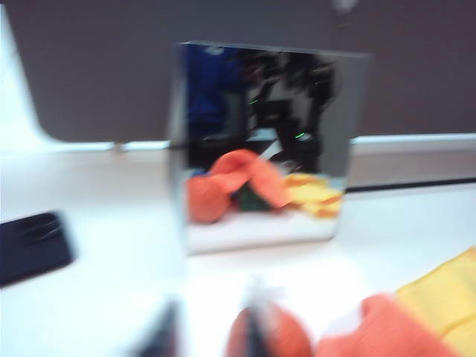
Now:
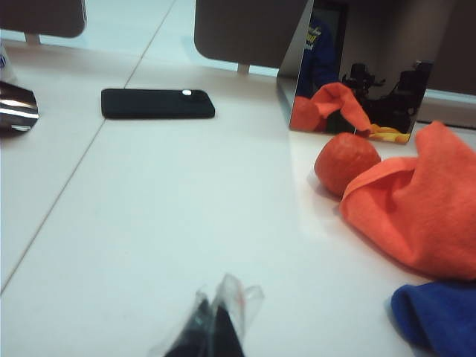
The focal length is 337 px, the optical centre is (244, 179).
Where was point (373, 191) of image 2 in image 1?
out of view
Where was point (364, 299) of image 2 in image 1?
out of view
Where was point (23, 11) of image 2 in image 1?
out of view
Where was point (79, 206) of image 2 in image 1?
out of view
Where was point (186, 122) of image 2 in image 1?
[24, 291]
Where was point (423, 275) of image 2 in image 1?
out of view
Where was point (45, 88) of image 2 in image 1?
out of view
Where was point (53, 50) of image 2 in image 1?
out of view
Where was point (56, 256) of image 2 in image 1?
out of view
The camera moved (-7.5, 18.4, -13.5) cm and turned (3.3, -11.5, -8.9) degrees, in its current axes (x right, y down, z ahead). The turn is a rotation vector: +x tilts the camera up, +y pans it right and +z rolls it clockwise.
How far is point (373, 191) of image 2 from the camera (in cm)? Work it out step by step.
In image 1: out of view, so can't triangulate
Depth ≈ 35.8 cm
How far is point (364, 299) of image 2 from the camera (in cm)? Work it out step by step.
In image 1: out of view, so can't triangulate
Depth ≈ 29.8 cm
